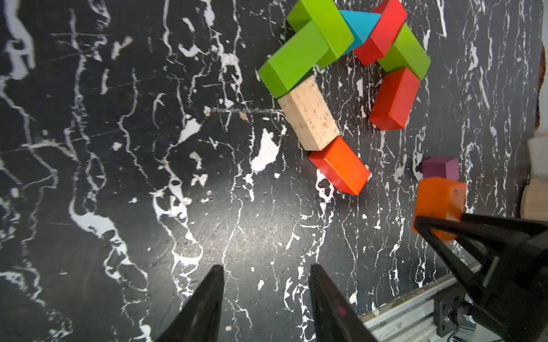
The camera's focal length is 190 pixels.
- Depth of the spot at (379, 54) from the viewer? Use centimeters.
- 20.6 centimeters
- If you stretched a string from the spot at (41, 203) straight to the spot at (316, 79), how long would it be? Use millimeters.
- 252 millimeters
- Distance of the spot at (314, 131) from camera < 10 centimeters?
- nope
